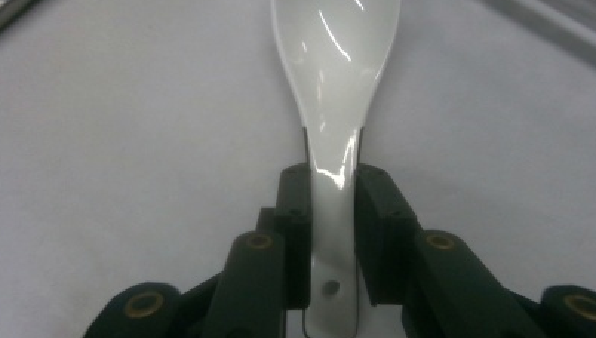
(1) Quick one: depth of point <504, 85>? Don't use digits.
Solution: one hundred eleven millimetres
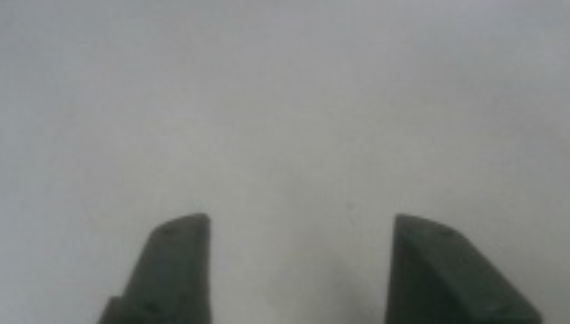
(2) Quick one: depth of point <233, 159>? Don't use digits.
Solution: one hundred fifty-two millimetres
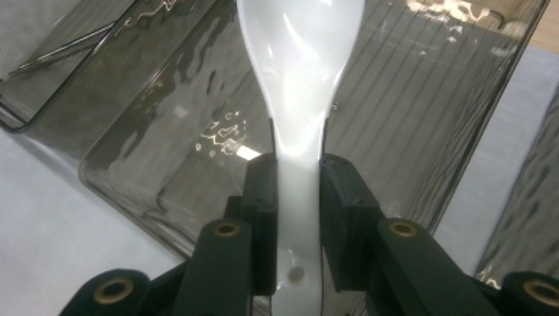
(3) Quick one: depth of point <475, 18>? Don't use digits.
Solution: two hundred thirty-nine millimetres
